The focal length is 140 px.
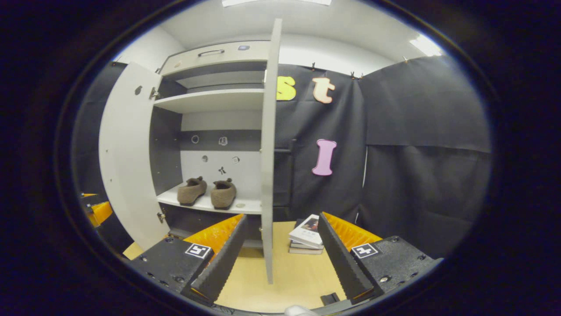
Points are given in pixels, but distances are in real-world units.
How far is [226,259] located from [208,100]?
0.570 m

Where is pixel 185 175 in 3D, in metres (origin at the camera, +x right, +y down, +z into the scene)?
(-0.546, 0.094, 0.659)

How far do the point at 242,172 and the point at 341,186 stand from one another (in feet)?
2.490

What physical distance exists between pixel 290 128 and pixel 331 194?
2.120 ft

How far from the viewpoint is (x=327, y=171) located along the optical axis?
3.271 feet

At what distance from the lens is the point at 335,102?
39.31 inches

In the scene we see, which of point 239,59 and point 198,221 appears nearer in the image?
point 239,59

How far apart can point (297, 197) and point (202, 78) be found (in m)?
1.053

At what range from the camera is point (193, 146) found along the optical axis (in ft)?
2.137

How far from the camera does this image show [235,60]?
377 millimetres

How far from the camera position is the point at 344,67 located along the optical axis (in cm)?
101.3

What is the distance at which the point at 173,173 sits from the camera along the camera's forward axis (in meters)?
0.563

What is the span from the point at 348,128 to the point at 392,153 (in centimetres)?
42.0

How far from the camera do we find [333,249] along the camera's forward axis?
0.086m

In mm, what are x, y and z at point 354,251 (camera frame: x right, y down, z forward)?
(48, 67, 63)

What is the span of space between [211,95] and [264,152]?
40.8 cm

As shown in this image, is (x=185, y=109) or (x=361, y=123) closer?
(x=185, y=109)

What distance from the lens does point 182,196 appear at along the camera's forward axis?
0.389m

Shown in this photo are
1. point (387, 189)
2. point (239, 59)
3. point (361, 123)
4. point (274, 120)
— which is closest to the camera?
point (274, 120)

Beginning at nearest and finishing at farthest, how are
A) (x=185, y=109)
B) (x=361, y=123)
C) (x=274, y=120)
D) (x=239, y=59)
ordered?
(x=274, y=120)
(x=239, y=59)
(x=185, y=109)
(x=361, y=123)

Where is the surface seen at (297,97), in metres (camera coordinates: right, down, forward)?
(0.128, -0.563, 0.979)

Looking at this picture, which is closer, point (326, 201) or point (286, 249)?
point (286, 249)

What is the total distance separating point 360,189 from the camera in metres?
1.014
